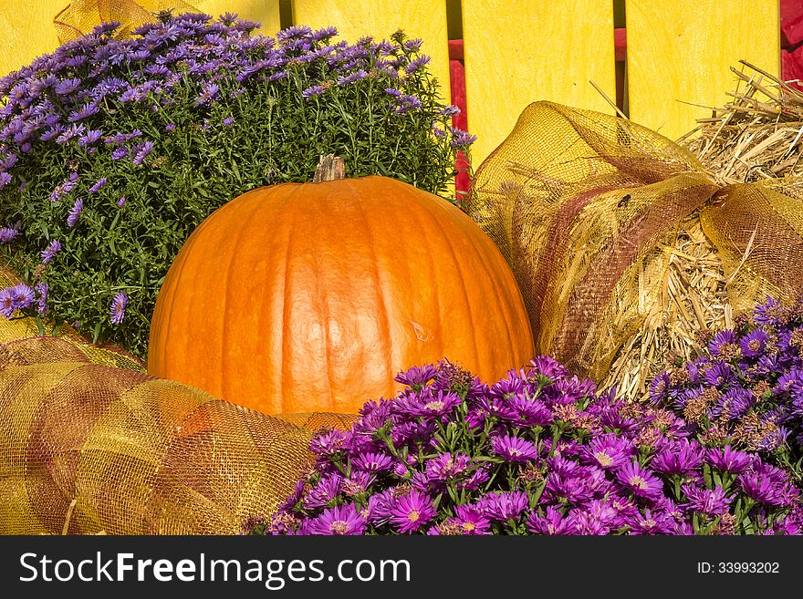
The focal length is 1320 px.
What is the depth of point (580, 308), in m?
1.38
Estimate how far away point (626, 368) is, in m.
1.40
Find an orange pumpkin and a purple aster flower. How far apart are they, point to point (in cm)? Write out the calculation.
Orange pumpkin: pixel (334, 298), depth ≈ 130.0 cm
Purple aster flower: pixel (337, 521), depth ≈ 92.9 cm
Offset in the image plane ≈ 15.9 cm
Depth offset = 130.0 - 92.9 = 37.1 cm
Distance = √(offset in the image plane² + depth offset²) = √(15.9² + 37.1²) = 40.4 cm
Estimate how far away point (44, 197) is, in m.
1.51
